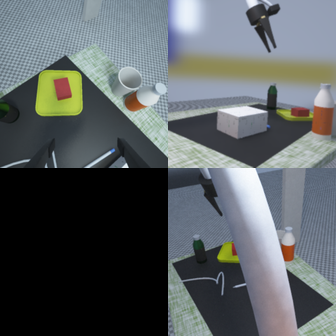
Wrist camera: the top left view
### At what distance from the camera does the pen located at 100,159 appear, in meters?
~0.370 meters

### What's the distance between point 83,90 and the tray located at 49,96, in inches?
~4.8 inches

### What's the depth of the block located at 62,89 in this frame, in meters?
~0.413 meters

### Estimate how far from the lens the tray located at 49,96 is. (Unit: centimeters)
~43.1 centimeters

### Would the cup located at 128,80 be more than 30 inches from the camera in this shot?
no

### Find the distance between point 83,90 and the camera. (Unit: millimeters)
~459 millimeters

